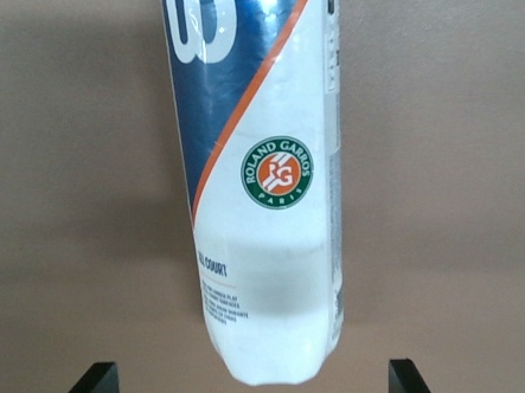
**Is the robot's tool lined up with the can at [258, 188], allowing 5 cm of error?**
nope

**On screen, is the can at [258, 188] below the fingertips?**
nope

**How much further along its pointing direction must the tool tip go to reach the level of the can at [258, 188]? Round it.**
approx. 0.03 m

